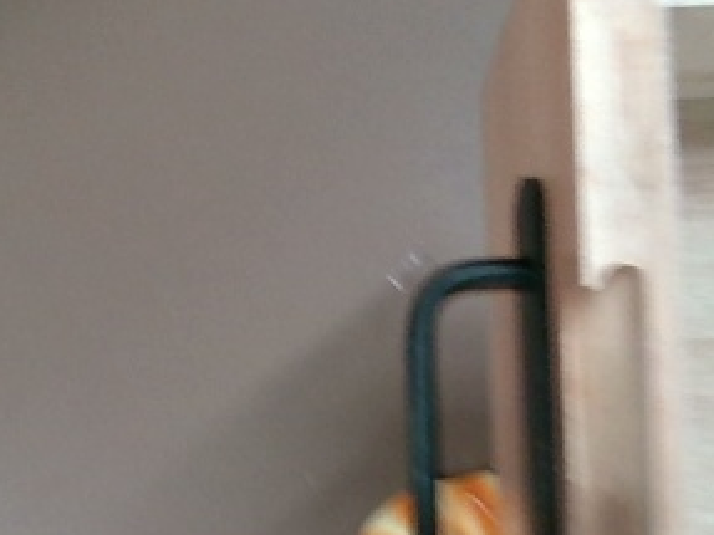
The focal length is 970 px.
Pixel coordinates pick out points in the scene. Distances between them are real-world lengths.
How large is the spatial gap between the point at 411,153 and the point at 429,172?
0.014m

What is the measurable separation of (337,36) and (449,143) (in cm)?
8.2

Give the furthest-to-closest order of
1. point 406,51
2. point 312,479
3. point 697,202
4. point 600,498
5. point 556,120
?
1. point 406,51
2. point 312,479
3. point 697,202
4. point 556,120
5. point 600,498

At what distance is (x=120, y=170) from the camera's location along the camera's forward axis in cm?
52.0

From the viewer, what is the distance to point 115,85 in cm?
52.8

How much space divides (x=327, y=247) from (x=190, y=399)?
10.7cm

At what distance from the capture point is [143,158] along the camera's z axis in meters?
0.521

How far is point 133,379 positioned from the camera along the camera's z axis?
49.9 cm

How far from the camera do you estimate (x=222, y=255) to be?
511 mm

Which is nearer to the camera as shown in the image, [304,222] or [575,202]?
[575,202]

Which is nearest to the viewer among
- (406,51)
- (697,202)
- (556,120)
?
(556,120)

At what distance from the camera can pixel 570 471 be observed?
0.212m

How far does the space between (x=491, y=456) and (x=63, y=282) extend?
9.55 inches

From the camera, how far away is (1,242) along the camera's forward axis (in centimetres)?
51.2

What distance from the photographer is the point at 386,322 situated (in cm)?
50.5

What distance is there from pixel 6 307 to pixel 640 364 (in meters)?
0.388

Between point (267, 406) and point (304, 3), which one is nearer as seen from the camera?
point (267, 406)

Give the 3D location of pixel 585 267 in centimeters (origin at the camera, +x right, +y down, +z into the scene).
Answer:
(4.7, 0.1, 20.6)

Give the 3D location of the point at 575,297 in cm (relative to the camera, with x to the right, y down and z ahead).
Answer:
(4.7, 0.7, 21.4)

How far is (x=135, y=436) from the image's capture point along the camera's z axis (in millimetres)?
493

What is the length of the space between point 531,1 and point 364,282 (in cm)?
26.2

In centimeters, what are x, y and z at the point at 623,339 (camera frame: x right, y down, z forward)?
(5.6, 1.6, 20.9)

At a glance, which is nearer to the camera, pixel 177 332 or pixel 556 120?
pixel 556 120
